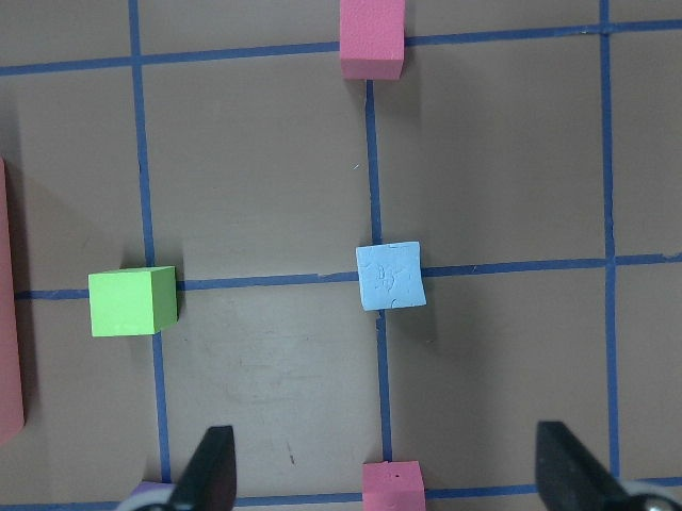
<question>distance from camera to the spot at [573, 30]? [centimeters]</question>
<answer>50 centimeters</answer>
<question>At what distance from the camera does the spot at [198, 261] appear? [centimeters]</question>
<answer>52 centimeters</answer>
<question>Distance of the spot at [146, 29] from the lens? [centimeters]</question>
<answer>51 centimeters</answer>
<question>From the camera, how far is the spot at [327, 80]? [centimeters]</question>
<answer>51 centimeters</answer>
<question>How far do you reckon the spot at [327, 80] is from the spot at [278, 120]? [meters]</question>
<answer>0.07 meters</answer>
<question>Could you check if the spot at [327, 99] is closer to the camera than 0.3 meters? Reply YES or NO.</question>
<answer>NO</answer>
